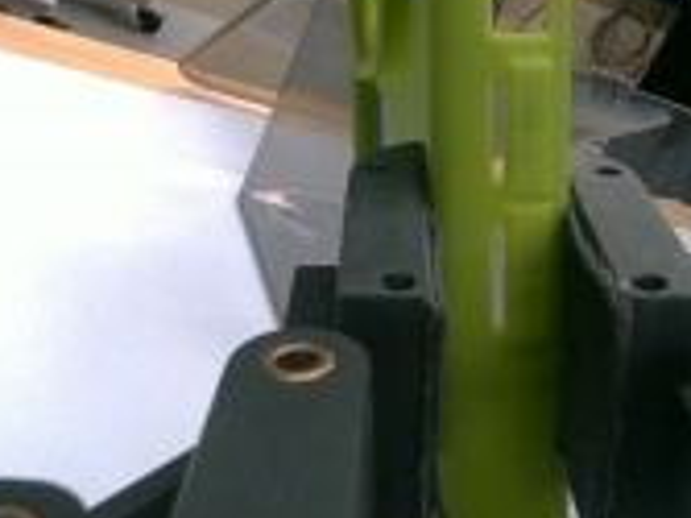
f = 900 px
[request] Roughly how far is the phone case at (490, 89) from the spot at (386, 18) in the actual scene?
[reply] Roughly 4.9 centimeters
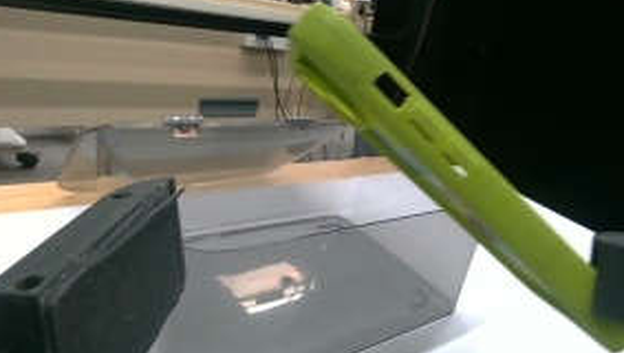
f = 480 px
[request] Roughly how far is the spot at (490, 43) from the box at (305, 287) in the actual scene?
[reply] Roughly 151.4 centimeters
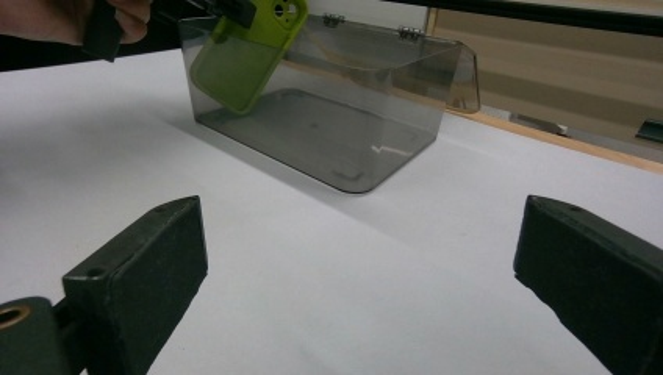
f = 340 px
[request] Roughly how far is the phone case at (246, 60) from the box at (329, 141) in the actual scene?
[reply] Roughly 9.8 centimeters
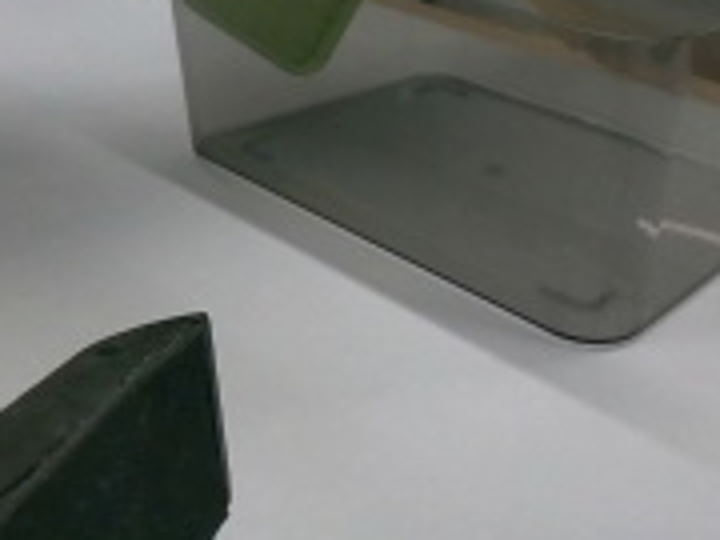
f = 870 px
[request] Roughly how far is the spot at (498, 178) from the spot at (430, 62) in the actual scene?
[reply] Roughly 4.1 centimeters
